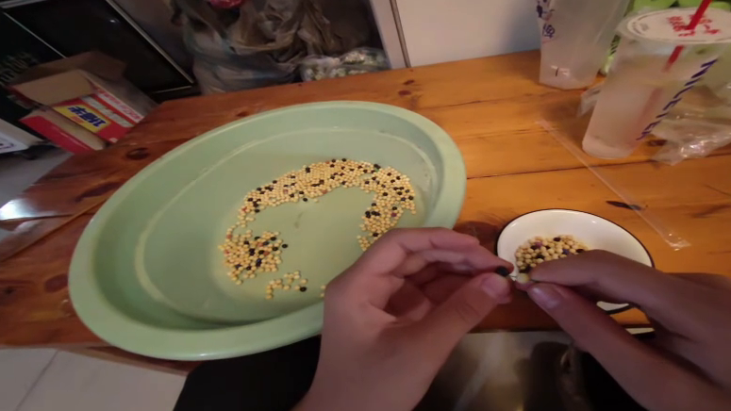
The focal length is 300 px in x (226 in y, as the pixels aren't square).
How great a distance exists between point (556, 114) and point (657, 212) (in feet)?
0.766

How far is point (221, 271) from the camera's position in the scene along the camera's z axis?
36.5cm

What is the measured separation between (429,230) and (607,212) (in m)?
0.259

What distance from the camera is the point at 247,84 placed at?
145.1cm

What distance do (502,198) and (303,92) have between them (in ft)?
1.731

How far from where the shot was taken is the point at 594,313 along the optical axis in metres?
0.106

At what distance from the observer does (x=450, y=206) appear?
0.215 m

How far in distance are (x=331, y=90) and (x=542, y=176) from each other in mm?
492

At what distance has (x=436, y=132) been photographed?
0.914 feet

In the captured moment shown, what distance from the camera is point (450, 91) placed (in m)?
0.508

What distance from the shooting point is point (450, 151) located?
25.4 cm

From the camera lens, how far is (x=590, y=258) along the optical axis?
0.351 feet

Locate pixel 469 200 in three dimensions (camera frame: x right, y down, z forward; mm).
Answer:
(124, -8, 338)

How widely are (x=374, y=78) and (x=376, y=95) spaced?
95 millimetres

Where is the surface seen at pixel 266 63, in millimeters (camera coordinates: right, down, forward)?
(-368, -722, 1175)

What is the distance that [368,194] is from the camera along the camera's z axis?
38.1cm

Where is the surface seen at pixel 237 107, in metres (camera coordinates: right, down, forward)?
(-0.264, -0.277, 0.669)

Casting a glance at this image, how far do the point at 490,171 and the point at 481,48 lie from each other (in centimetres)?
43.5
